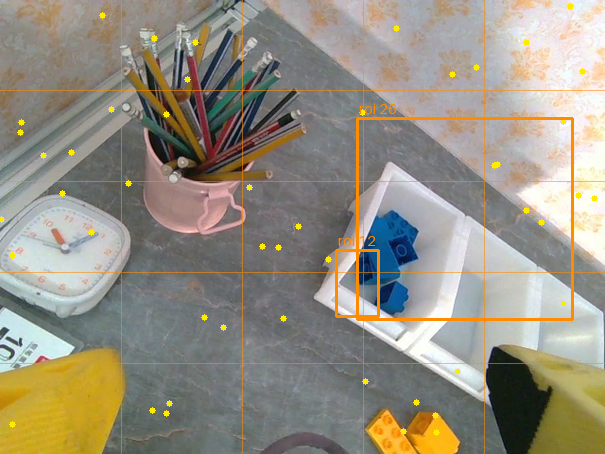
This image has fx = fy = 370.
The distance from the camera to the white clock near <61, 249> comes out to 31.6 centimetres.
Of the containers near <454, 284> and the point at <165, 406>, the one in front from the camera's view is the point at <165, 406>.
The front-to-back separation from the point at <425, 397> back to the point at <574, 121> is 9.8 centimetres.
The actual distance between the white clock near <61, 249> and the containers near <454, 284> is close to 39.3 centimetres.
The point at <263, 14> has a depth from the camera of 57.8 centimetres.
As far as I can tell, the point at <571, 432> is 6.4 centimetres from the camera.
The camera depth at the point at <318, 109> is 54.6 centimetres.
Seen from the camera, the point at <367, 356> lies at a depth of 42.7 centimetres.
